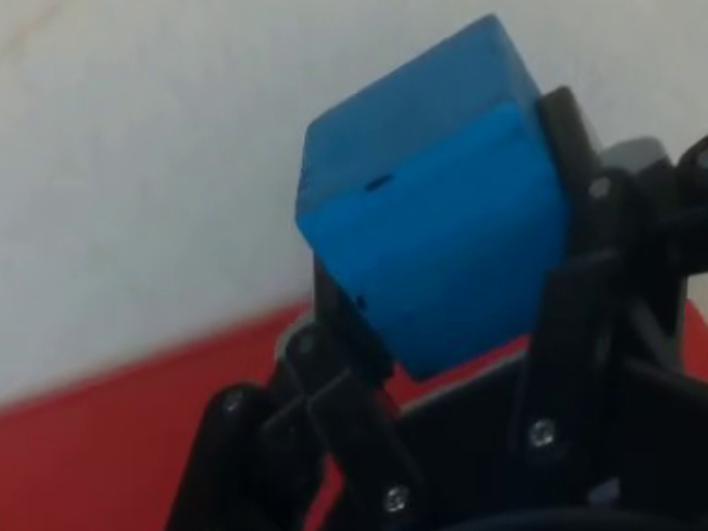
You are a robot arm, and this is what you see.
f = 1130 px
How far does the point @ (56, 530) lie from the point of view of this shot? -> about 0.551 m
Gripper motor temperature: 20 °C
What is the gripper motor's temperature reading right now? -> The gripper motor temperature reads 20 °C.
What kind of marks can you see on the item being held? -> A few small dark marks
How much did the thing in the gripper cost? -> I can't tell its price from a photo.
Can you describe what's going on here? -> A black gripper is holding a blue block between its two fingers. Behind it is a pale, whitish surface, with a bright red area along the lower part of the view.
